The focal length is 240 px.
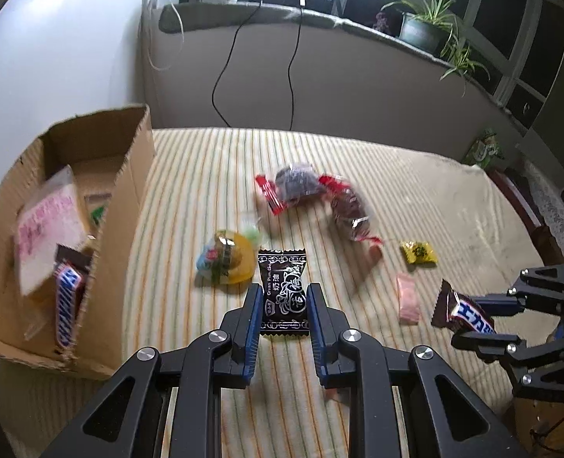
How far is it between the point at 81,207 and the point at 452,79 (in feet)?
2.969

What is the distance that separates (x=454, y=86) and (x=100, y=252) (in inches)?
35.67

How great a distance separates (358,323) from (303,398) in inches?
2.74

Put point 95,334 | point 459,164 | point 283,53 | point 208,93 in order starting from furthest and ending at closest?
1. point 208,93
2. point 283,53
3. point 459,164
4. point 95,334

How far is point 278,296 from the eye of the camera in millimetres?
125

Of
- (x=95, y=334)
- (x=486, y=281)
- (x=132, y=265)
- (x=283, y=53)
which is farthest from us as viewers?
(x=283, y=53)

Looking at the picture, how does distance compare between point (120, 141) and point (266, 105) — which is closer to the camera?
point (120, 141)

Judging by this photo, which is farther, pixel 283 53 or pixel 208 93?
pixel 208 93

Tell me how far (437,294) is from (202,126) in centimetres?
62.0

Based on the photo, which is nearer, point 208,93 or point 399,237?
point 399,237

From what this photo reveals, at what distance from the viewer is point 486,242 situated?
252 mm

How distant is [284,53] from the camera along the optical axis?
449mm

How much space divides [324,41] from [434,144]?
55.0 cm

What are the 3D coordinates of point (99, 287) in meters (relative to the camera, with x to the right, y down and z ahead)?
(-0.097, 0.031, 0.098)

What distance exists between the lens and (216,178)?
0.236 metres

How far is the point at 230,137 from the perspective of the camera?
0.288 meters

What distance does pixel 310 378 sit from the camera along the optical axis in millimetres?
134

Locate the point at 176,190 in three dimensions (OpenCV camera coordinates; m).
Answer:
(-0.103, -0.038, 0.217)

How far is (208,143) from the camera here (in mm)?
273

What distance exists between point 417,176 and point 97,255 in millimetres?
382

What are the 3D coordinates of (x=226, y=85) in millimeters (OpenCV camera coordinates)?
(-135, -345, 493)

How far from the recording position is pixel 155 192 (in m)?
0.211

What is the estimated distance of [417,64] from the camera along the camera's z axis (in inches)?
18.71
